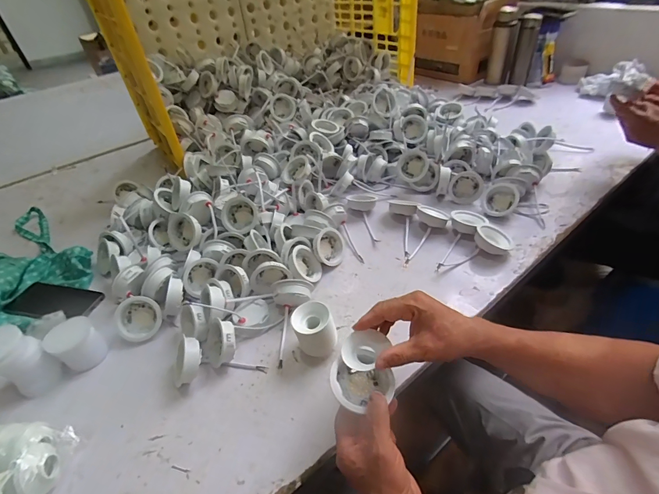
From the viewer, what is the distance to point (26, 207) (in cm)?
93.6

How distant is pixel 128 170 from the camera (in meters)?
1.064

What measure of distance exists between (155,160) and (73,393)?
810 millimetres

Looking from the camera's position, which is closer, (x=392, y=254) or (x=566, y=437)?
(x=566, y=437)

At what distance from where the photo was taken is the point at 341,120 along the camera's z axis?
0.970 meters

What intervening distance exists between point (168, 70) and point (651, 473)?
121.3 centimetres

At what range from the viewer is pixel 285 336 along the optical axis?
555 mm

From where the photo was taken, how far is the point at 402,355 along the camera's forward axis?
370mm

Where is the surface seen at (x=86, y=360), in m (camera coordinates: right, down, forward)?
(-0.382, 0.178, 0.551)

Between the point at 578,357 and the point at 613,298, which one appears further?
the point at 613,298

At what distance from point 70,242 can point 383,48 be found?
1.131 m

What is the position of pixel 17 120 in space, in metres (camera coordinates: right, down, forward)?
(-1.473, -0.599, 1.652)

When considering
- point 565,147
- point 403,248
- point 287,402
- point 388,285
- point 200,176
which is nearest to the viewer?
point 287,402

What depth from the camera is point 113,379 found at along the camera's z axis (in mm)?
539

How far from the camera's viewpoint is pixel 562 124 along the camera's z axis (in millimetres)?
1044

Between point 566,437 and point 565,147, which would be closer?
point 566,437

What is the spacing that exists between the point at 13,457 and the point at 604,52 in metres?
1.735

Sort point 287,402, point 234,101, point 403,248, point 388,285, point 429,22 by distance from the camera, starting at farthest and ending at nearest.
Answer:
1. point 429,22
2. point 234,101
3. point 403,248
4. point 388,285
5. point 287,402

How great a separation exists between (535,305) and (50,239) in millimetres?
1349

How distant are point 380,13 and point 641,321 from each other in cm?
115.8

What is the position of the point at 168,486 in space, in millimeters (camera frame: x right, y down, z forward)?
(-192, 287, 420)

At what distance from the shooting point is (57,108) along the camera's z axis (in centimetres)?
175.2

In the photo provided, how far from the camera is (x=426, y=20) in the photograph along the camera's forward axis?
4.512ft
